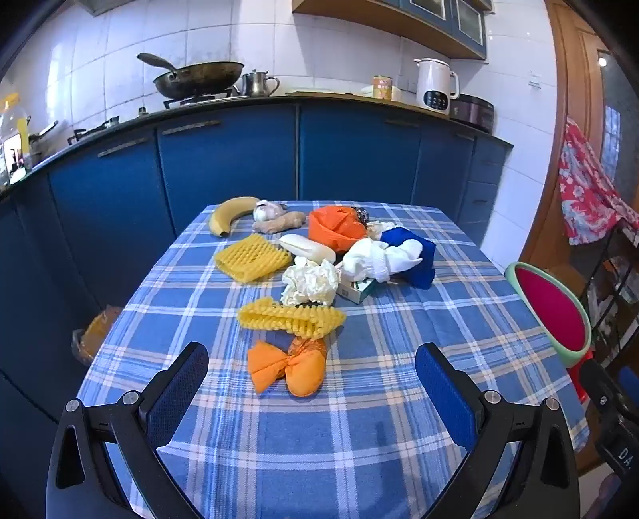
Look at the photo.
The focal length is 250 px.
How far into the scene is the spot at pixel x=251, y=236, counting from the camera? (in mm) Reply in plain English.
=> In camera coordinates, the spot at pixel x=251, y=236 has a depth of 347 millimeters.
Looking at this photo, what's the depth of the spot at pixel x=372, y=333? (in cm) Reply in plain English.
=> The distance between the lens and the spot at pixel x=372, y=333 is 23.6 centimeters.
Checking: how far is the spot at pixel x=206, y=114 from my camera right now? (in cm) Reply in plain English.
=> The range from the camera to the spot at pixel x=206, y=114 is 48.2 centimeters.
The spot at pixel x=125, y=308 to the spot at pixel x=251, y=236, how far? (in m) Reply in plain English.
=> Measured point to point, the spot at pixel x=125, y=308 and the spot at pixel x=251, y=236 are 0.204 meters apart.
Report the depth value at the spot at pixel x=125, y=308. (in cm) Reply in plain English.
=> The estimated depth of the spot at pixel x=125, y=308 from the camera is 24.4 centimeters.
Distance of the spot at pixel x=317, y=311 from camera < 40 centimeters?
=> Yes
